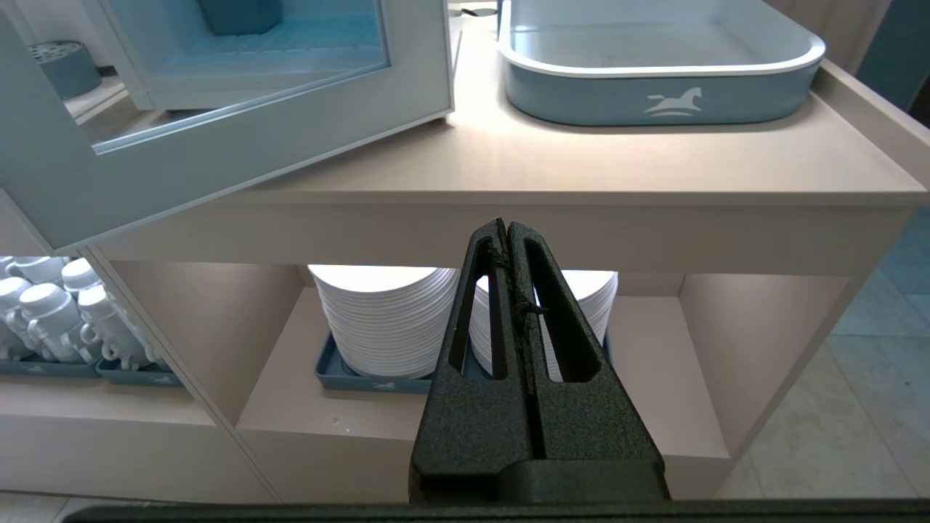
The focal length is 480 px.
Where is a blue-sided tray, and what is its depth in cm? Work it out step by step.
Location: (653, 80)
Edges: (500, 63), (820, 63)
Size in the image = 820 − 500 = 320 px
Actual size ≈ 31.9 cm
Distance = focal length × actual size / size in the image = 480 × 31.9 / 320 = 47.9 cm
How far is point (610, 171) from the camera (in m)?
0.432
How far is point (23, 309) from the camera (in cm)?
82.1
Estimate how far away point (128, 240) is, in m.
0.506
